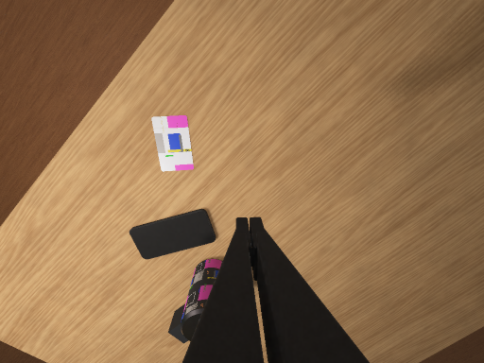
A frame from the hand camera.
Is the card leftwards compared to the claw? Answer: yep
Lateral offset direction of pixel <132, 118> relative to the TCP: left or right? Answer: Going by the photo, left.
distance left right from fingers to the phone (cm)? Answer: Close to 12.0 centimetres to the left.
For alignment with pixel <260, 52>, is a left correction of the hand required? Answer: nope
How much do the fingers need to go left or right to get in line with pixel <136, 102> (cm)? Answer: Looks like 15.3 centimetres to the left.
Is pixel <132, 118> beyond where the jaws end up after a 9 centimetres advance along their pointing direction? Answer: yep
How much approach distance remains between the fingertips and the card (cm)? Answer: 21.5 centimetres forward.
